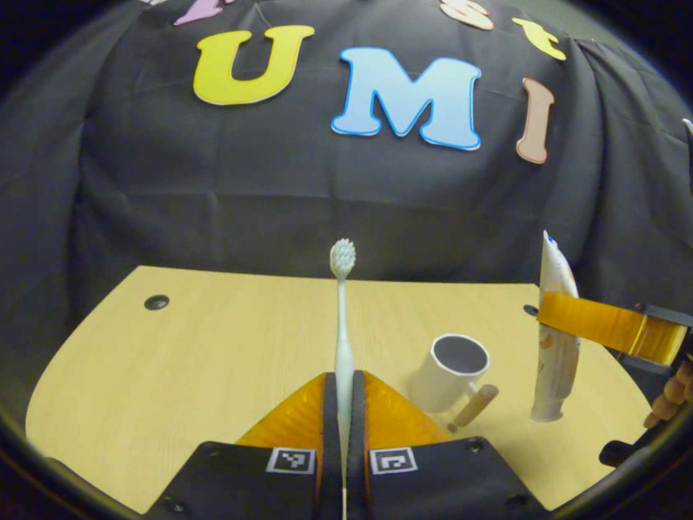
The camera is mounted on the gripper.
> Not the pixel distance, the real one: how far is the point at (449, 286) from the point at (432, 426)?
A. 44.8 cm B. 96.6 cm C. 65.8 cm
C
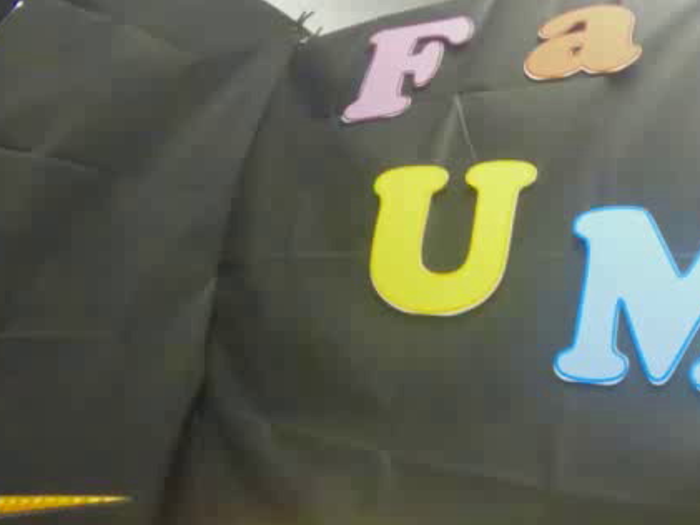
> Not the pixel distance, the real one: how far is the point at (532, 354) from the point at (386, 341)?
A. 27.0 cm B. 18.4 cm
A
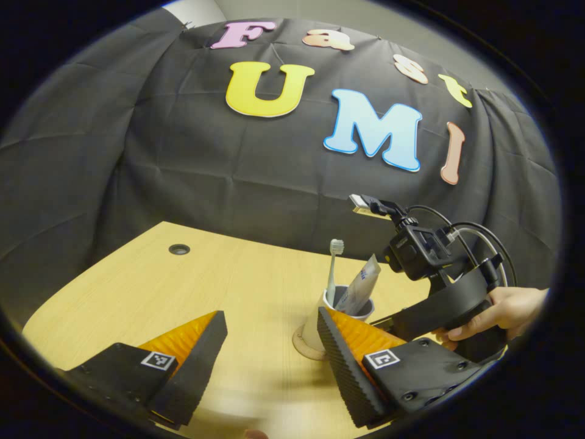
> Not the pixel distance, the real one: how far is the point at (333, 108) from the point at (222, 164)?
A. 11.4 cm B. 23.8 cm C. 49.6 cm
C
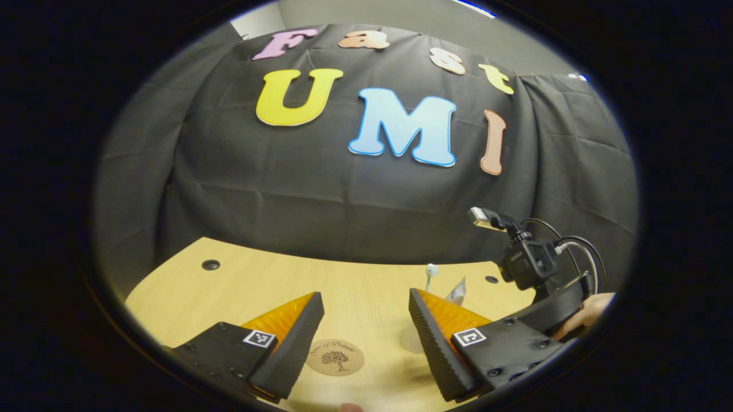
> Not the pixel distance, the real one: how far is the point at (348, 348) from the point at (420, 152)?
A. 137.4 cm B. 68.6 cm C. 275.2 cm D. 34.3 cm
B
